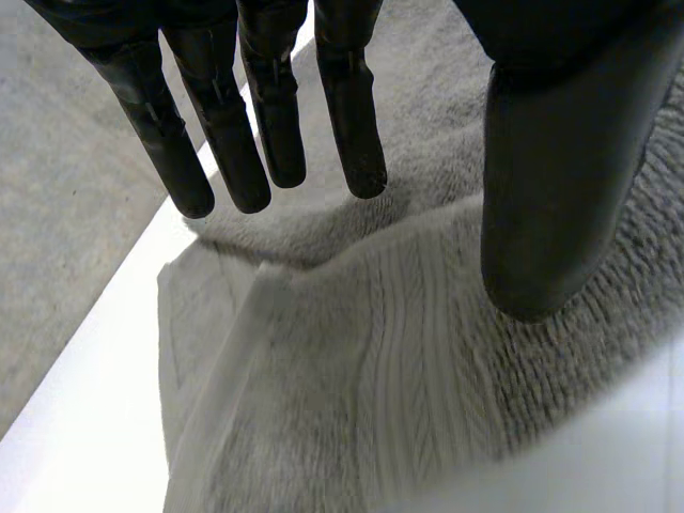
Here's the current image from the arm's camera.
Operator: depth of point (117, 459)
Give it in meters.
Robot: Approximately 0.307 m.
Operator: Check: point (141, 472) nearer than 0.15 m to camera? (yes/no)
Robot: No.
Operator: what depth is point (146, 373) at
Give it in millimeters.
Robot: Approximately 343 mm.
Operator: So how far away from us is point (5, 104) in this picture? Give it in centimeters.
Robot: Approximately 44.5 cm.
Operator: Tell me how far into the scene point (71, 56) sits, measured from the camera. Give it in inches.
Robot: Approximately 19.3 in.
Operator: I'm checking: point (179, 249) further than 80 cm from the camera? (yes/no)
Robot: No.
